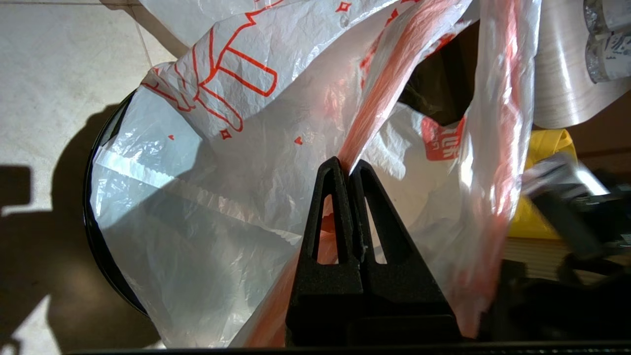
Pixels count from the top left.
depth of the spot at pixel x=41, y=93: 16.8 inches.
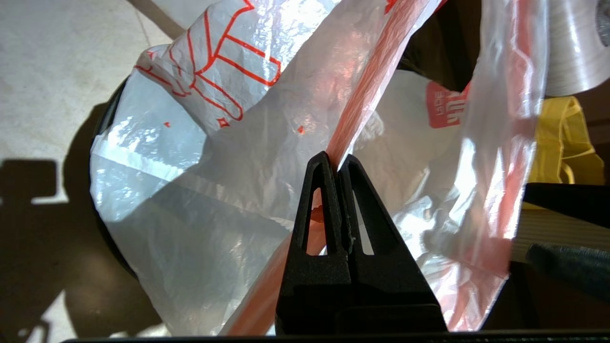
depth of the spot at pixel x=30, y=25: 16.2 inches.
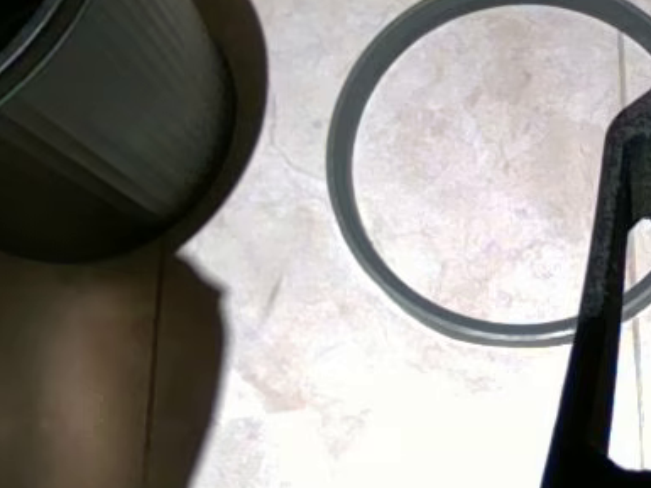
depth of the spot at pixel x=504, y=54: 28.3 inches.
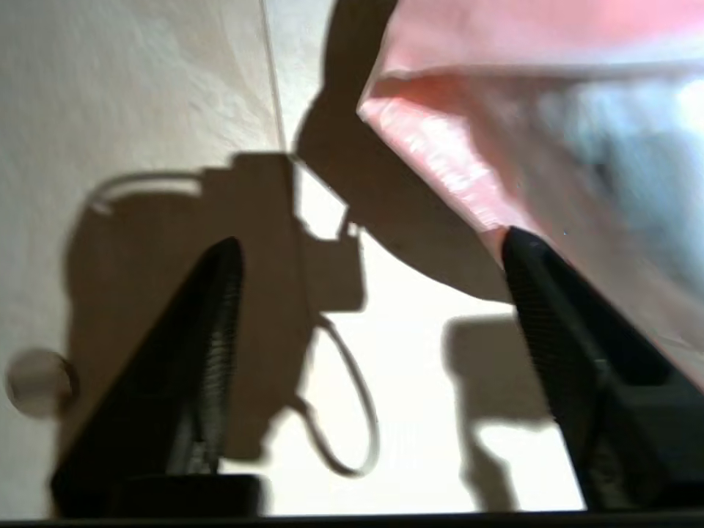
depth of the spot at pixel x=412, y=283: 14.6 inches.
